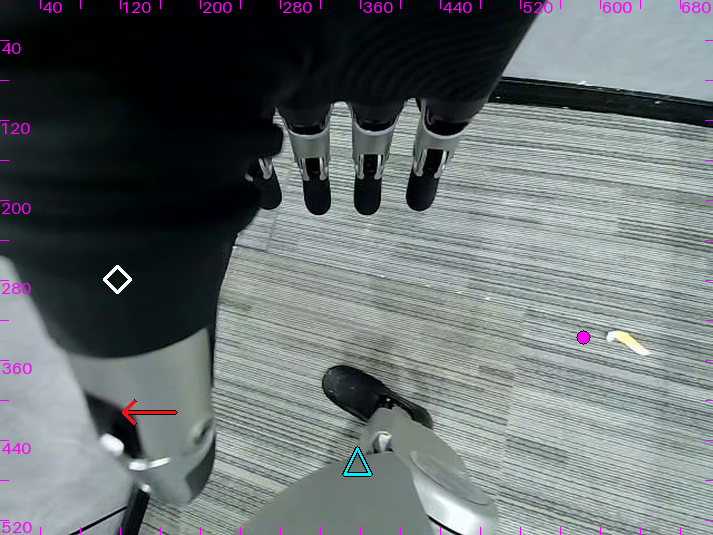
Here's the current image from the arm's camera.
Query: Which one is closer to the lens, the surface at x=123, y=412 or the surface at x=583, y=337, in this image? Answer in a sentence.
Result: It's the surface at x=123, y=412.
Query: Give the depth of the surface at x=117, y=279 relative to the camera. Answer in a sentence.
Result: The camera is 68mm from the surface at x=117, y=279.
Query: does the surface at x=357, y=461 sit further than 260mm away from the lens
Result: No
